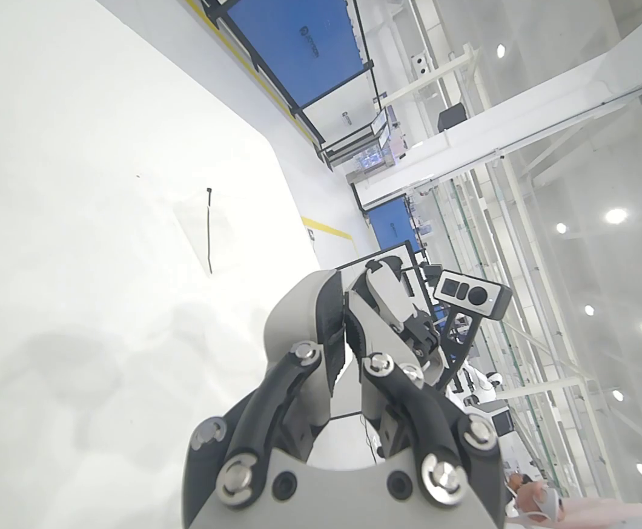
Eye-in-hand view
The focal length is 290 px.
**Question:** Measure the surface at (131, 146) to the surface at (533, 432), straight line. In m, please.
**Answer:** 6.65 m

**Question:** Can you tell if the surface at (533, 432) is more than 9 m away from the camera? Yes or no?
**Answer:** no

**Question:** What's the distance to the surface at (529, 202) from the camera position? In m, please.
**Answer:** 4.38 m

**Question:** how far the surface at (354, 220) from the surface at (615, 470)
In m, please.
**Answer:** 5.94 m

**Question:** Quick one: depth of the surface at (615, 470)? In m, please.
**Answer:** 3.62 m

